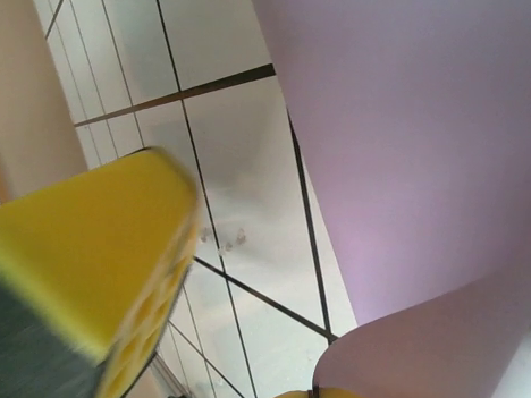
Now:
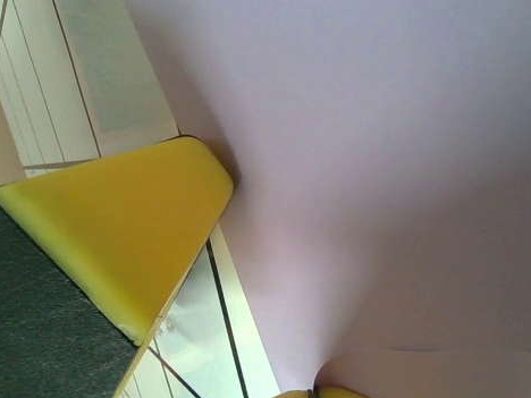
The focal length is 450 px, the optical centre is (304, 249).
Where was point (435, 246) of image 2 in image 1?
[506, 85]
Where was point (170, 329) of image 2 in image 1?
[241, 240]
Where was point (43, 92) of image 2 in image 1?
[115, 40]
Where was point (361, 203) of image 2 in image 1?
[447, 66]
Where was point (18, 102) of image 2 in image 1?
[79, 57]
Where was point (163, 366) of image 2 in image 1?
[228, 282]
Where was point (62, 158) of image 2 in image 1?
[131, 102]
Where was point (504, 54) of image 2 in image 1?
out of view
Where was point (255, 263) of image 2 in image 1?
[343, 146]
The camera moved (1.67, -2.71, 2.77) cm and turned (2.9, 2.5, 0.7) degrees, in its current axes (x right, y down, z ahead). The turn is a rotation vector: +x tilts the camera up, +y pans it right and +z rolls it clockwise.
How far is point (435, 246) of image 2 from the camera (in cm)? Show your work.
Same point in image 1: (506, 85)
Lens distortion: small
Without the rotation = (506, 85) rotated by (-2.9, -2.5, -0.7) degrees = (478, 111)
Shift in y = 111 - 246 = -135 px
Pixels from centre = 111 - 249 = -138 px
Depth = (focal length * move down - pixels from centre * move ahead) / shift = (450 * (-2.71) - (-138) * 2.77) / (-135) = (-1219.5 - (-382.26)) / (-135) = -837.24 / (-135) = 6.2 cm
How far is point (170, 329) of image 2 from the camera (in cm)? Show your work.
Same point in image 1: (241, 240)
Lens distortion: small
Without the rotation = (241, 240) rotated by (-2.9, -2.5, -0.7) degrees = (221, 264)
Shift in y = 264 - 329 = -65 px
Pixels from centre = 264 - 249 = 15 px
Depth = (focal length * move down - pixels from centre * move ahead) / shift = (450 * (-2.71) - 15 * 2.77) / (-65) = (-1219.5 - 41.55) / (-65) = -1261.05 / (-65) = 19.4 cm
